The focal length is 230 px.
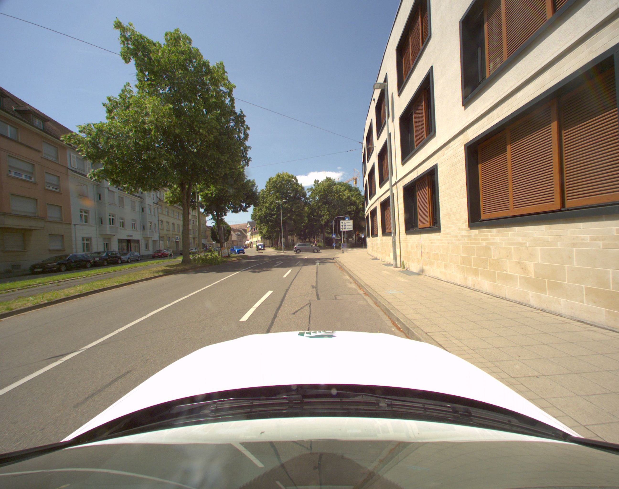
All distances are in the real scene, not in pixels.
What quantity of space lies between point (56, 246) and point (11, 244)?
4.56m

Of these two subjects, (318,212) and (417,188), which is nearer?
(417,188)

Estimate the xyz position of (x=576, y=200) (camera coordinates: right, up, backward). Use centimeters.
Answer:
(413, 66, -364)

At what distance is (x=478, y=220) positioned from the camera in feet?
17.7

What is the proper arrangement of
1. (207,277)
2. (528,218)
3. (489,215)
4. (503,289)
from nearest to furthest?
(528,218) → (503,289) → (489,215) → (207,277)

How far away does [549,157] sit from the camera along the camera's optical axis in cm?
392

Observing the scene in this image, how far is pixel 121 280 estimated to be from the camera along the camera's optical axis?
9.55 meters

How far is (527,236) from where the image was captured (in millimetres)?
4216

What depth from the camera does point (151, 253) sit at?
39.0 metres

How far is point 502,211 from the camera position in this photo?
5014 millimetres

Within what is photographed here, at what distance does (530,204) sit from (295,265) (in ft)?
40.6

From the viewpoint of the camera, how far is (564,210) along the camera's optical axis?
3.51 meters

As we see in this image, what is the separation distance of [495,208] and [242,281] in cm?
832

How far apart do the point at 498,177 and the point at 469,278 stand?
2.47 meters

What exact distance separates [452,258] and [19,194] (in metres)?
32.5

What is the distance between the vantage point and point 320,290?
23.5 feet

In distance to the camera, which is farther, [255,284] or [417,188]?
[417,188]

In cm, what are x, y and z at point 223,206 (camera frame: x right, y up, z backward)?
(-897, 364, -2312)

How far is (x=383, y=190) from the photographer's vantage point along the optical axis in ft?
44.9

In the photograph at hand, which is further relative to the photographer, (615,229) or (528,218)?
(528,218)

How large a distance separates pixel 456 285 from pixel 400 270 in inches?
141

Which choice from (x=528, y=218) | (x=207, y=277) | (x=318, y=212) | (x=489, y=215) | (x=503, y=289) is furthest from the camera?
(x=318, y=212)

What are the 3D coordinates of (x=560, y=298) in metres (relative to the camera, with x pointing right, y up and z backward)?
(3.93, -0.87, -3.69)
